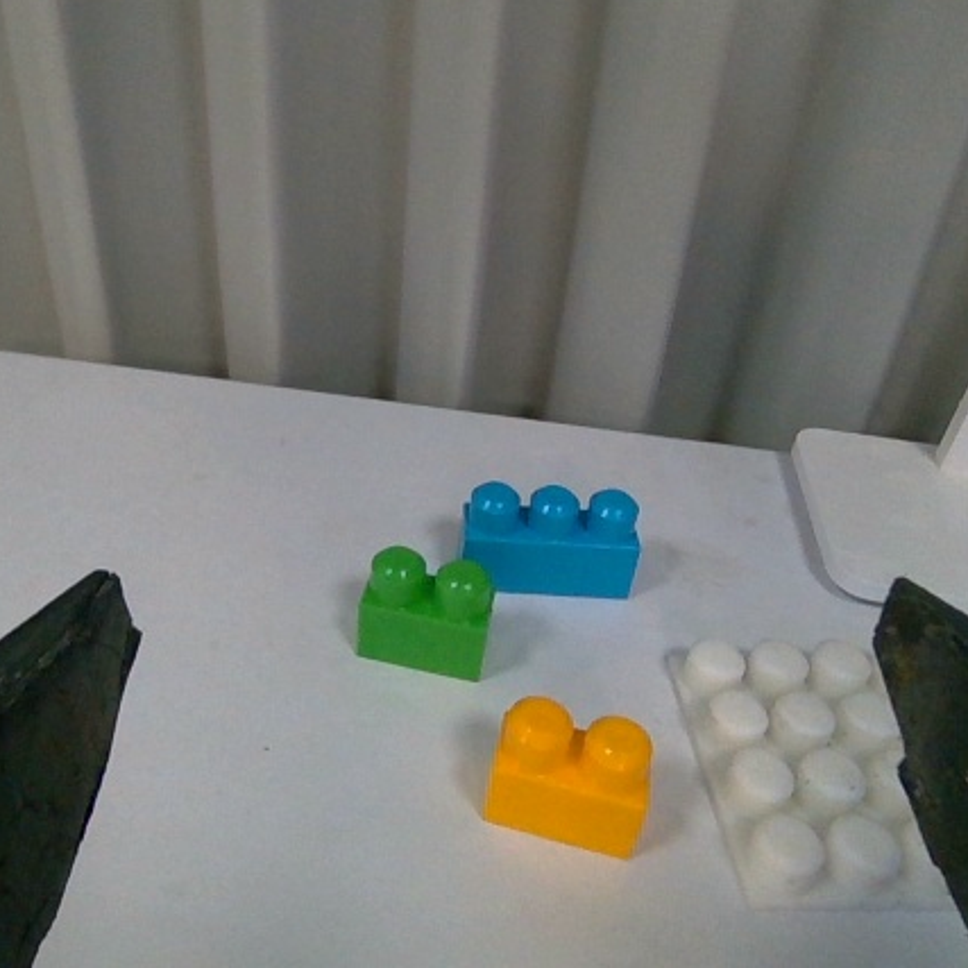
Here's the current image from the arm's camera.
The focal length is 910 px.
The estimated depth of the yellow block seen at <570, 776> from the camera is 36.3 cm.
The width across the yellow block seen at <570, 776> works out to 6.3 cm.
